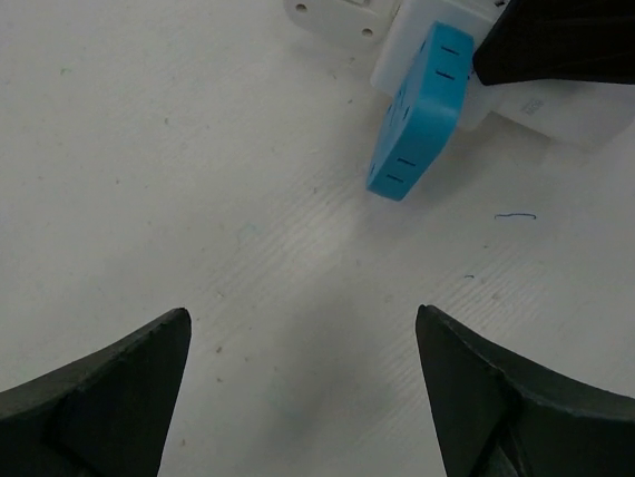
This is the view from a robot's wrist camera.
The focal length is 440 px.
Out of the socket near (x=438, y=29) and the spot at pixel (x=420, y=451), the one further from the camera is the spot at pixel (x=420, y=451).
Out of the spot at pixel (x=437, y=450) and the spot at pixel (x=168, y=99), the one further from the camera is the spot at pixel (x=168, y=99).
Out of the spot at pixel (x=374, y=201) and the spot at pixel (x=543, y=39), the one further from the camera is the spot at pixel (x=374, y=201).
